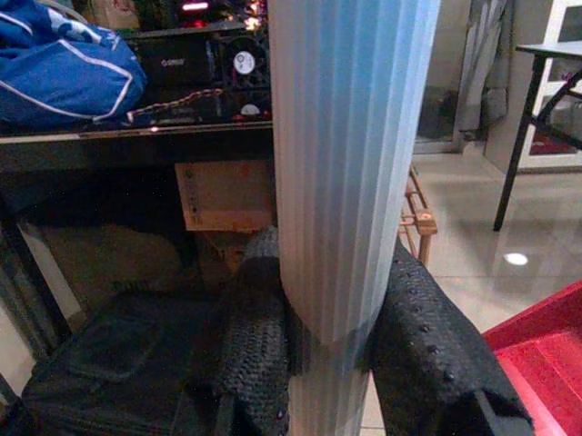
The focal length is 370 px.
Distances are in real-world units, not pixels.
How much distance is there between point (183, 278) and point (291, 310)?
0.898 m

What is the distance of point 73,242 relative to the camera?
0.934 metres

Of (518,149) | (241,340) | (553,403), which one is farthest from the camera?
(518,149)

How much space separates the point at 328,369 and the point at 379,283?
2.3 cm

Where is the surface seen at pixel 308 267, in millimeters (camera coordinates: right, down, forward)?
(3, 10, 63)

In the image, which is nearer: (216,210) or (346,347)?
(346,347)

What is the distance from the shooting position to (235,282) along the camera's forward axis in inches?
3.01

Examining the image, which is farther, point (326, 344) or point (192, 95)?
point (192, 95)

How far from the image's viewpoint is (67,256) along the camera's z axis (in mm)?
970

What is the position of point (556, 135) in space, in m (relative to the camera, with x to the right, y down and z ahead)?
(0.770, -0.213, 1.064)

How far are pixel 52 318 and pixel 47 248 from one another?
0.183 m

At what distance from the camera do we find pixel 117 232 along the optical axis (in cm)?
87.9

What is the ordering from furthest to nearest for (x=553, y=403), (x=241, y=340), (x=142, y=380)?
(x=142, y=380) > (x=553, y=403) > (x=241, y=340)

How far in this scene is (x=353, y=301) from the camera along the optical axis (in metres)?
0.064

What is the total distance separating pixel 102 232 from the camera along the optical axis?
0.890m

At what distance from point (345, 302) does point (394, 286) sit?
0.047 ft

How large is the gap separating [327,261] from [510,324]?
512mm

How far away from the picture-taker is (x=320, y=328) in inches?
2.68

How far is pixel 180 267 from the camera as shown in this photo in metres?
0.899

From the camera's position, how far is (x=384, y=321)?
7.0cm

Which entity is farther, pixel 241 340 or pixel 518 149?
pixel 518 149

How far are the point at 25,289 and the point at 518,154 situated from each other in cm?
151.8

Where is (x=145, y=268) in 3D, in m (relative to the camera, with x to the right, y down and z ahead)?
(-0.367, 0.148, 0.927)
